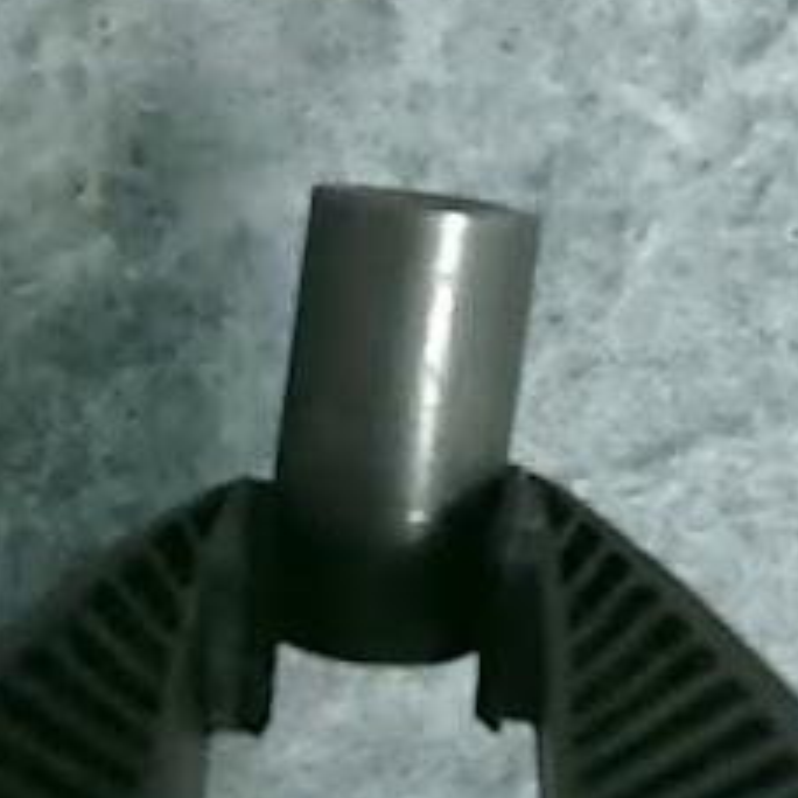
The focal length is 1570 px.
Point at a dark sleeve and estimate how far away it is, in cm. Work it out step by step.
Location: (411, 386)
Edges: (364, 664), (428, 195)
Size in pixels = sqrt((428 - 364)**2 + (664 - 195)**2) = 473 px
Real size ~ 3.7 cm
Distance = focal length * real size / size in pixels = 1570 * 3.7 / 473 = 12.3 cm
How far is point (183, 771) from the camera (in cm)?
10.4
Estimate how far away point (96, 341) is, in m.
0.17
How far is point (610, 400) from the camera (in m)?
0.18
